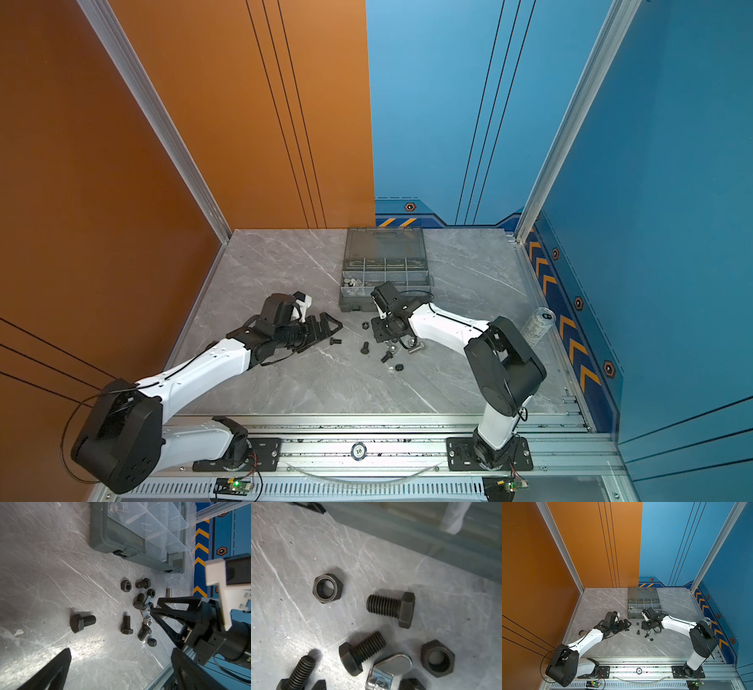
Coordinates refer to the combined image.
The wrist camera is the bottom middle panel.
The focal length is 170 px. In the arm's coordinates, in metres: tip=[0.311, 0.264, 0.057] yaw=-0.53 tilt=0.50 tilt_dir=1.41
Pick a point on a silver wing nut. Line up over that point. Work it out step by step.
Silver wing nut: at (378, 686)
Spot straight below the gripper: (368, 664)
Gap right in the picture ≈ 0.008 m
Gap up in the picture ≈ -0.012 m
Picture right, in the arm's axes = (cos(yaw), sin(yaw)) = (cos(-0.53), sin(-0.53)) = (0.863, -0.506)
Picture up, in the arm's axes = (-sin(yaw), cos(yaw)) = (0.506, 0.863)
Move = gap right · picture right + gap up · picture up = 0.008 · (0.863, -0.506) + (-0.012) · (0.506, 0.863) = (0.001, -0.014) m
Target = tip + move = (0.311, 0.264) + (0.001, -0.014) = (0.312, 0.250) m
Distance to move = √(0.001² + (-0.014)²) = 0.014 m
Lined up already (within 0.02 m)? 0.014 < 0.02, so yes
